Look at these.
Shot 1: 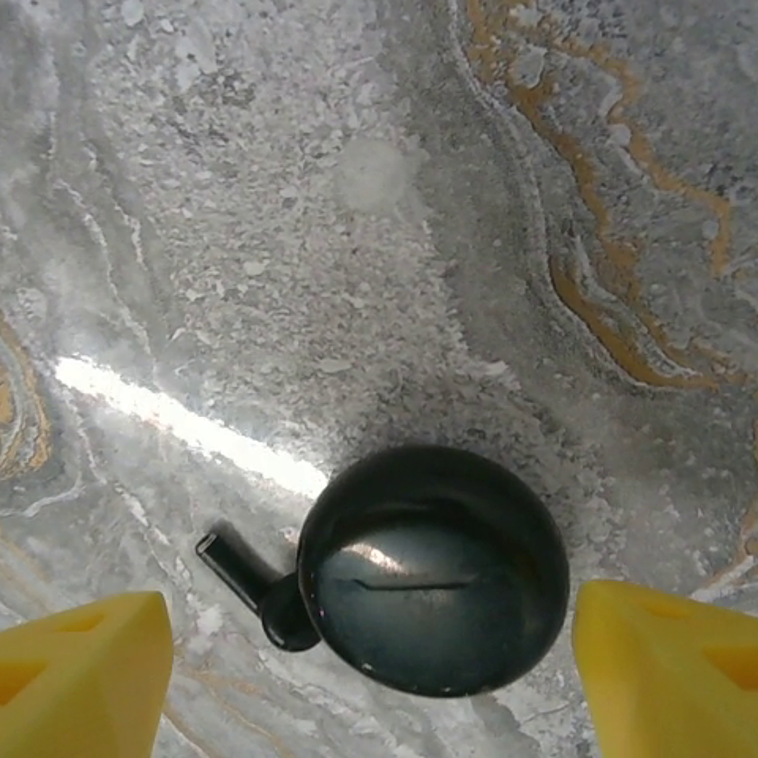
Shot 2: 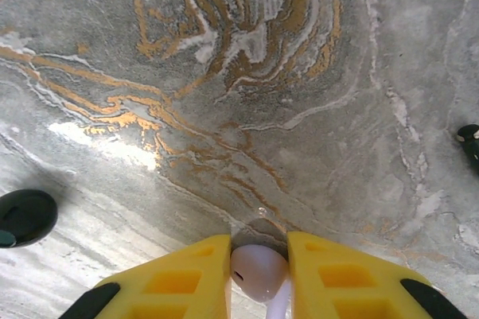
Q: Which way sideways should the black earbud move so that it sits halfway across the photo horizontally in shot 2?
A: Right
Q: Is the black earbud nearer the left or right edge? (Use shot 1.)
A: Left
